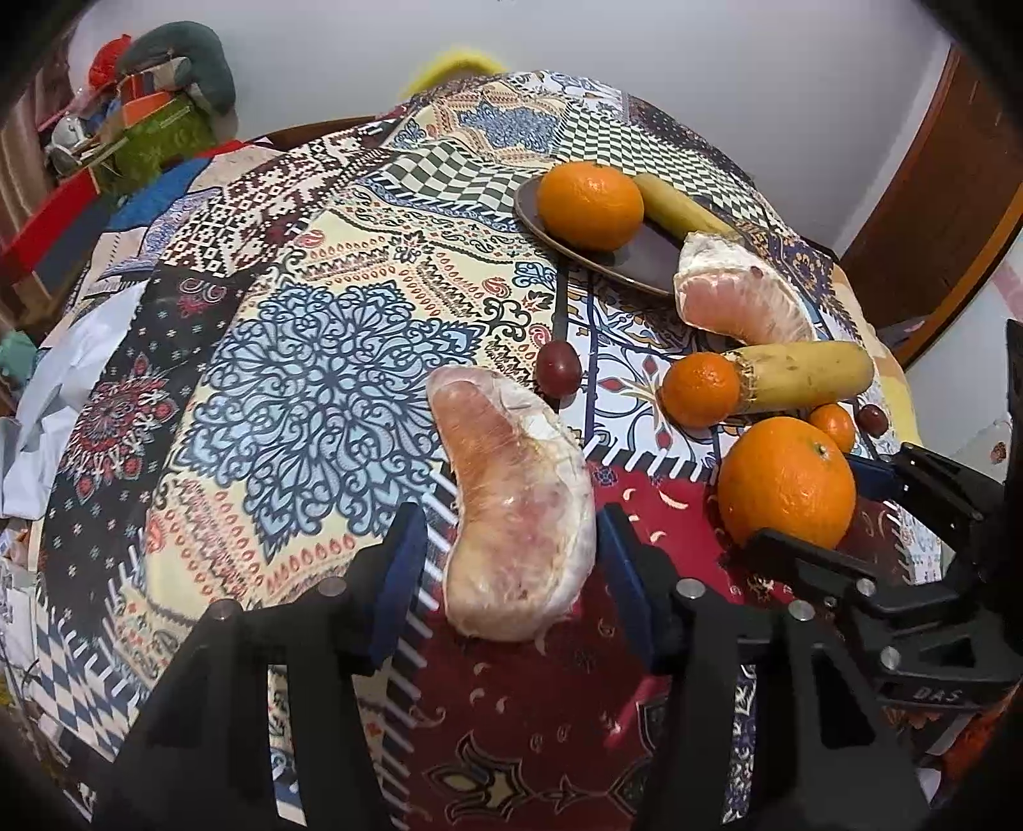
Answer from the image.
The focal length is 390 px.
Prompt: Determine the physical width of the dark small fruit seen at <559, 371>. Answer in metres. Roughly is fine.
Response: 0.02 m

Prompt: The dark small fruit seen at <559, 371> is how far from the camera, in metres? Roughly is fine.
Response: 0.16 m

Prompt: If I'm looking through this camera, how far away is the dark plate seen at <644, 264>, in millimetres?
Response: 234 mm

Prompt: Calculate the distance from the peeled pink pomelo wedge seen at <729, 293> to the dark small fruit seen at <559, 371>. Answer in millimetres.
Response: 103 mm

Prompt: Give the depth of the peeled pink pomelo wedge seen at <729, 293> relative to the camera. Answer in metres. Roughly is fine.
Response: 0.17 m

